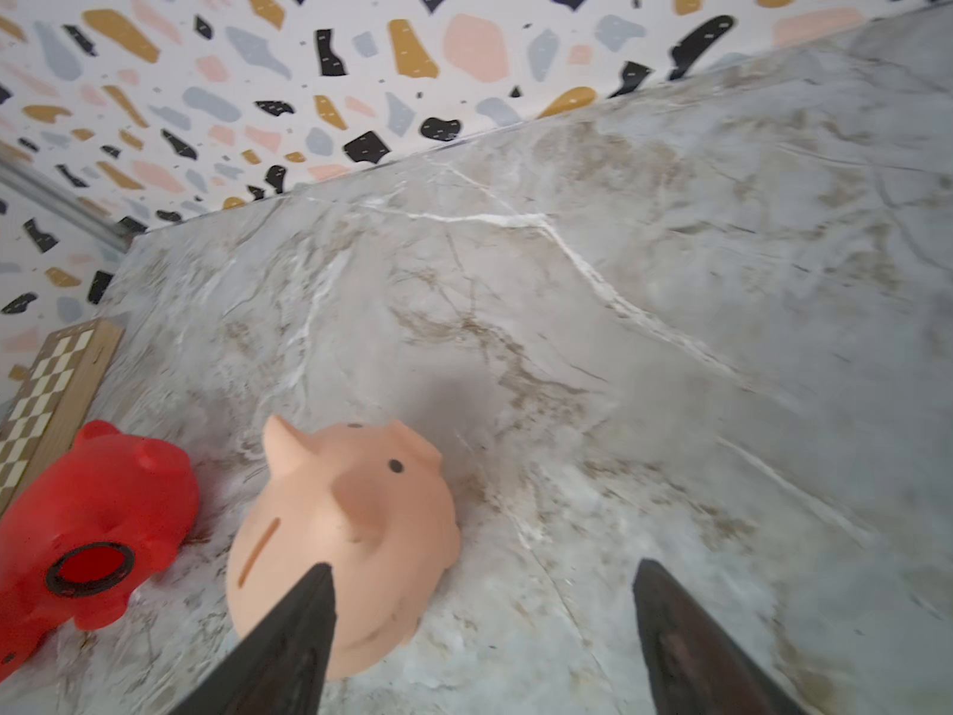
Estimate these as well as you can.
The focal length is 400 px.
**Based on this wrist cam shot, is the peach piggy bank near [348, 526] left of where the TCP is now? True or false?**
True

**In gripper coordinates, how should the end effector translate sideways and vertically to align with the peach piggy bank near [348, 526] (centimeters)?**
Left 5.6 cm / down 4.2 cm

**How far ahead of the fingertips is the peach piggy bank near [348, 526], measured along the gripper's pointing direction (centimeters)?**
About 5.3 cm

